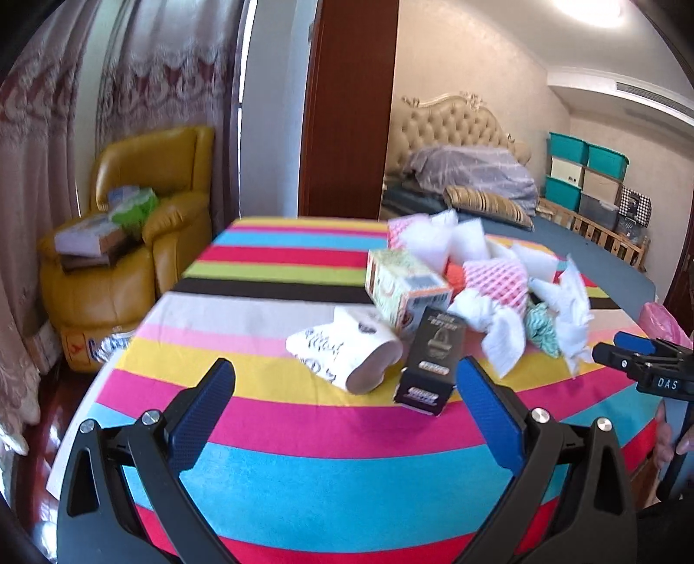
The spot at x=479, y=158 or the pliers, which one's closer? not visible
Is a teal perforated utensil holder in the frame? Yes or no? no
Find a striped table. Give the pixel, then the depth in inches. x=269, y=434, 5.9 inches
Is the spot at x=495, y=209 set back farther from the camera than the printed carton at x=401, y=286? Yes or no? yes
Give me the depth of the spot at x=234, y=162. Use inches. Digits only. 57.1
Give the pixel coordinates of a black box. x=432, y=362
